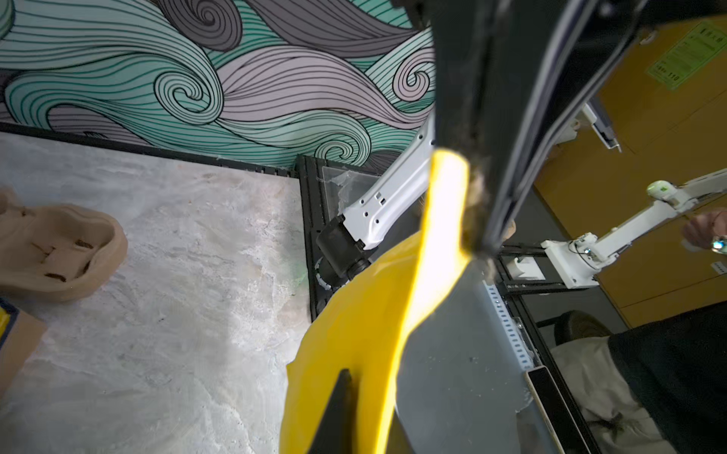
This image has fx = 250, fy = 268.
For this image, is the camera closer to the spot at 263,421 or not, when compared with the spot at 317,54? Write 1 for yes and 0 for no.
Answer:
1
camera to the spot at 248,58 distance pls
Roughly is fine. Use a full sentence.
Answer:
The camera's distance to the spot at 248,58 comes out to 46 cm.
what is distance of the spot at 219,320 to the camera
Roughly is fine. Use a full sentence.
Answer:
From where the picture was taken, the spot at 219,320 is about 38 cm away.
For this image, determine the depth of the spot at 95,89. Roughly is fine. Use a full sentence.
Answer:
In this image, the depth of the spot at 95,89 is roughly 45 cm.
Please determine how far apart the spot at 219,320 and the spot at 199,121 are. Roughly is fine. Use a full sentence.
Answer:
The straight-line distance between the spot at 219,320 and the spot at 199,121 is 39 cm.
